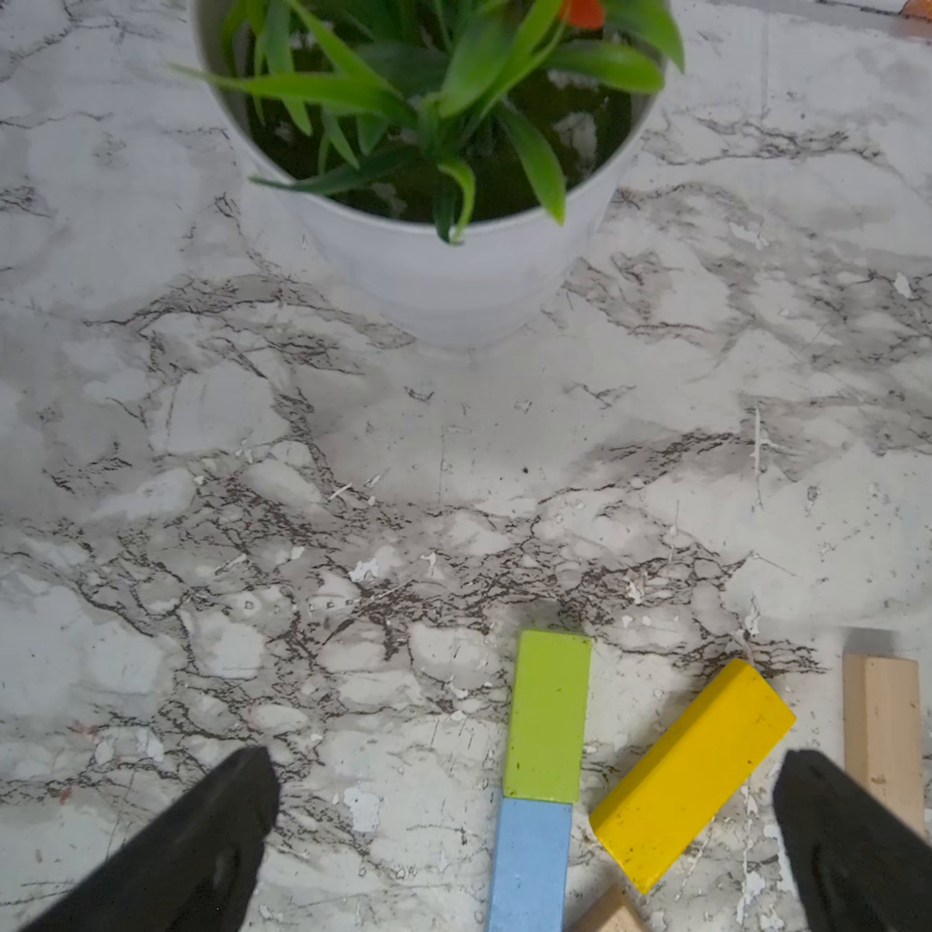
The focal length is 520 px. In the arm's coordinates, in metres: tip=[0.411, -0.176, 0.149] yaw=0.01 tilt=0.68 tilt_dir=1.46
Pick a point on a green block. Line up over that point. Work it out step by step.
Green block: at (547, 726)
Spot straight below the gripper: (489, 665)
Gap right in the picture ≈ 0.023 m
Gap up in the picture ≈ -0.020 m
Picture right, in the arm's axes = (cos(yaw), sin(yaw)) = (cos(0.01), sin(0.01)) = (1.000, 0.010)
Picture up, in the arm's axes = (-sin(yaw), cos(yaw)) = (-0.010, 1.000)
Move = gap right · picture right + gap up · picture up = 0.023 · (1.000, 0.010) + (-0.020) · (-0.010, 1.000) = (0.023, -0.020) m
Goal = tip + move = (0.411, -0.176) + (0.023, -0.020) = (0.434, -0.196) m
Distance to move = √(0.023² + (-0.020)²) = 0.030 m
Lined up already (within 0.02 m)? 0.030 ≥ 0.02, so no
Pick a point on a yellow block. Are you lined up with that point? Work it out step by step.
Yellow block: at (665, 801)
Spot straight below the gripper: (489, 665)
Gap right in the picture ≈ 0.071 m
Gap up in the picture ≈ -0.047 m
Picture right, in the arm's axes = (cos(yaw), sin(yaw)) = (cos(0.01), sin(0.01)) = (1.000, 0.010)
Picture up, in the arm's axes = (-sin(yaw), cos(yaw)) = (-0.010, 1.000)
Move = gap right · picture right + gap up · picture up = 0.071 · (1.000, 0.010) + (-0.047) · (-0.010, 1.000) = (0.071, -0.046) m
Goal = tip + move = (0.411, -0.176) + (0.071, -0.046) = (0.482, -0.222) m
Distance to move = √(0.071² + (-0.046)²) = 0.085 m
Lined up (within 0.02 m)? 0.085 ≥ 0.02, so no
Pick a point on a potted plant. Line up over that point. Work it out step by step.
Potted plant: at (443, 108)
Spot straight below the gripper: (489, 665)
Gap right in the picture ≈ -0.016 m
Gap up in the picture ≈ 0.112 m
Picture right, in the arm's axes = (cos(yaw), sin(yaw)) = (cos(0.01), sin(0.01)) = (1.000, 0.010)
Picture up, in the arm's axes = (-sin(yaw), cos(yaw)) = (-0.010, 1.000)
Move = gap right · picture right + gap up · picture up = -0.016 · (1.000, 0.010) + 0.112 · (-0.010, 1.000) = (-0.017, 0.112) m
Goal = tip + move = (0.411, -0.176) + (-0.017, 0.112) = (0.394, -0.064) m
Distance to move = √((-0.017)² + 0.112²) = 0.113 m
Lined up already (within 0.02 m)? 0.113 ≥ 0.02, so no
